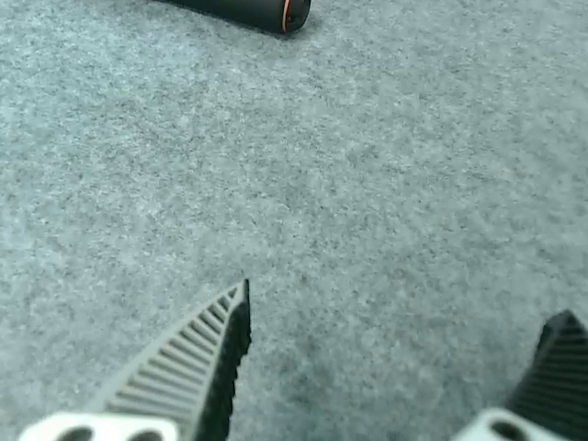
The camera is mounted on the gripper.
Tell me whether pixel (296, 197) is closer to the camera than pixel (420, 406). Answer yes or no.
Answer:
no
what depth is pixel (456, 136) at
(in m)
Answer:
I'd say 0.235 m.
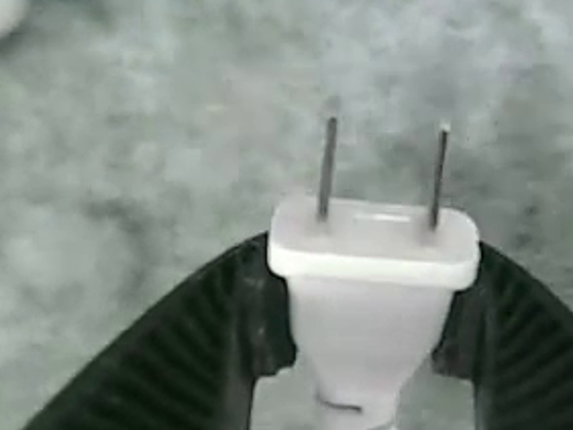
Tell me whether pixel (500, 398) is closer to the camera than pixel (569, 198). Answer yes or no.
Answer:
yes
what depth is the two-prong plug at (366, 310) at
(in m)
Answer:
I'd say 0.117 m.
